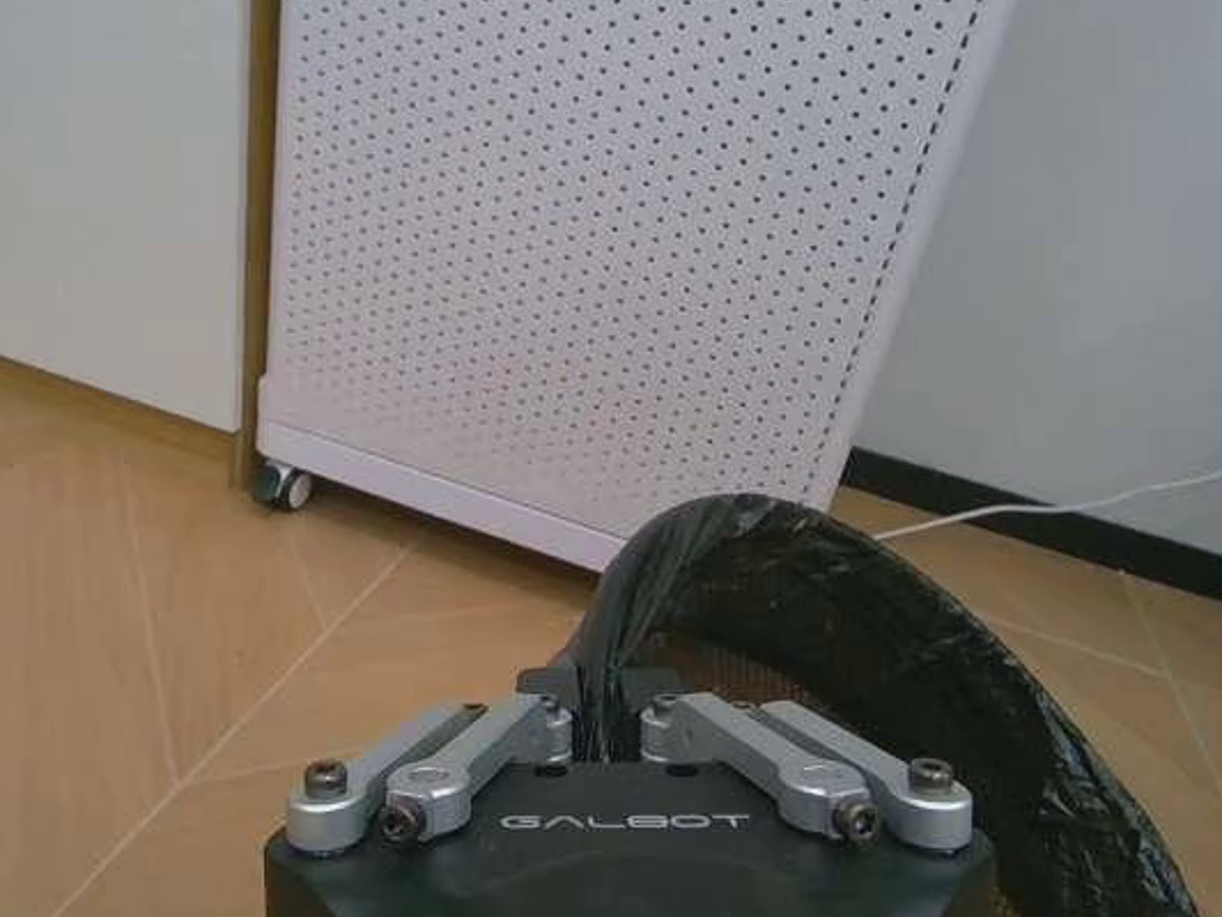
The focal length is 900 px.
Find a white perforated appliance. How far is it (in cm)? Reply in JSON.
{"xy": [616, 164], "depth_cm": 69.3}
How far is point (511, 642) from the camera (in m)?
0.827
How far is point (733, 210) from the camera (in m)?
0.679
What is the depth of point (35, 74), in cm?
81.7
